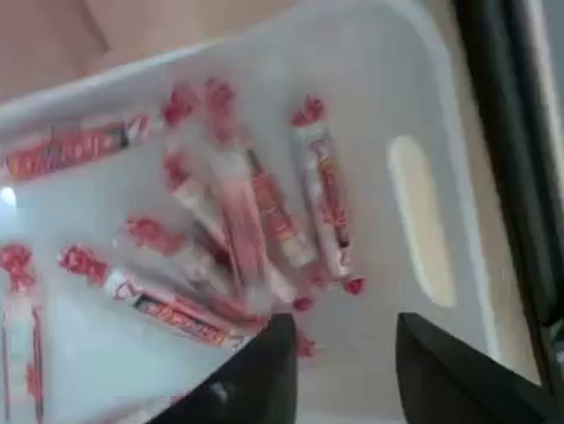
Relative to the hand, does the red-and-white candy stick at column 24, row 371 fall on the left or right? left
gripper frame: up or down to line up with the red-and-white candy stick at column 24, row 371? down
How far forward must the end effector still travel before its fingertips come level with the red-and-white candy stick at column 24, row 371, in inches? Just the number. 1.9
